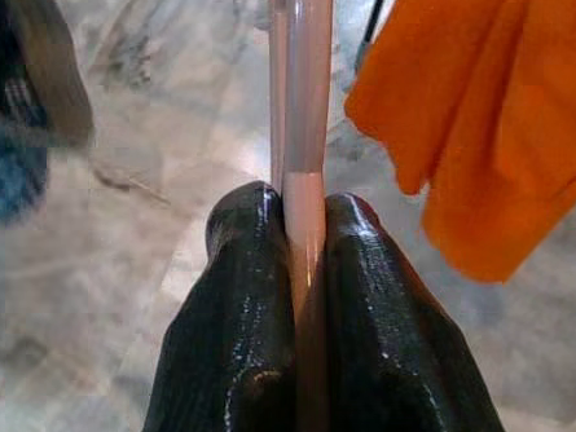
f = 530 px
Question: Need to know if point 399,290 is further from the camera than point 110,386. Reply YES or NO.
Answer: NO.

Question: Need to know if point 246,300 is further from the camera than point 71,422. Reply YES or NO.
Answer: NO.

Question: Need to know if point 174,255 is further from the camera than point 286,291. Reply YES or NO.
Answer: YES.

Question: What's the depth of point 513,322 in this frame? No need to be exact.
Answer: It's roughly 86cm from the lens.

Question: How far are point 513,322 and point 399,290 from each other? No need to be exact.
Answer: Best guess: 87cm.

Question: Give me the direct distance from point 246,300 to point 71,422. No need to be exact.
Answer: Just about 78cm.

